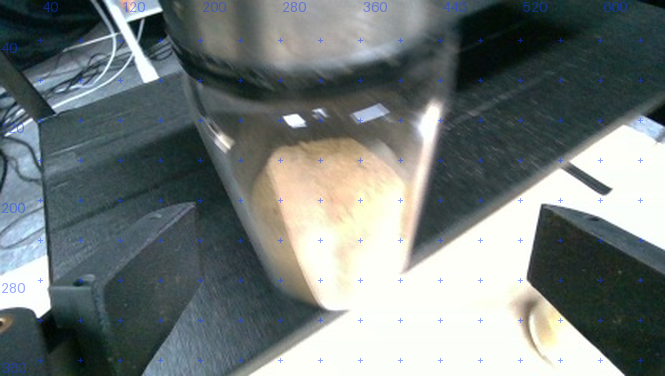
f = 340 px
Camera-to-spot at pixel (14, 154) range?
1349 mm

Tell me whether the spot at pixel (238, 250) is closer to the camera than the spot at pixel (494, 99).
yes

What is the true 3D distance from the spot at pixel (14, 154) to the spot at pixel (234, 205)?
1730 mm

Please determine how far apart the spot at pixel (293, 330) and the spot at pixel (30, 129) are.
1882 mm

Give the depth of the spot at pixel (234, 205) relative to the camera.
140 mm

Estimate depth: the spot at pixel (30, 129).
1450 mm

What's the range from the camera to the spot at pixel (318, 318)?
111 mm

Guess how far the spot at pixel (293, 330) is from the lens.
109 mm

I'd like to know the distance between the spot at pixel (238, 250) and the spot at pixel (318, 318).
40 mm

